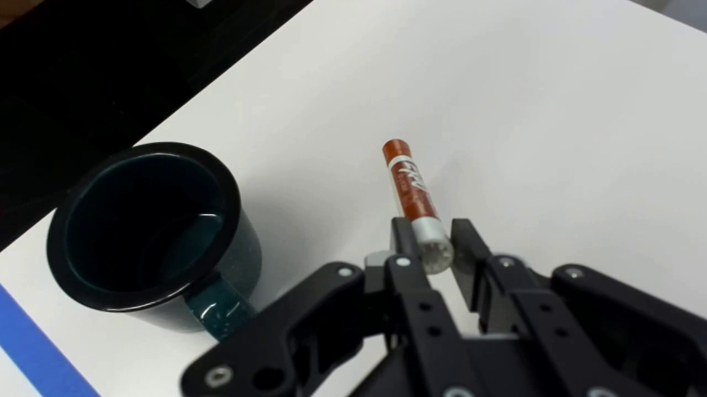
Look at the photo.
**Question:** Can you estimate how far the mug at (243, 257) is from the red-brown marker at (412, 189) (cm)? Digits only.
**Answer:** 11.8

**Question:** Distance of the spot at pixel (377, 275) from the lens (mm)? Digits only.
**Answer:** 129

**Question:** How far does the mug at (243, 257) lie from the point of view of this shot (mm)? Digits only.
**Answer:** 252

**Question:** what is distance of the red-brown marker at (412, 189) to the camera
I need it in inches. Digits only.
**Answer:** 7.9

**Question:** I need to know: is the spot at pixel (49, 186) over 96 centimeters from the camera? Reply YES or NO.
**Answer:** YES

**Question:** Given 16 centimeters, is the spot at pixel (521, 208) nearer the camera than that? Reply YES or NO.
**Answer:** NO

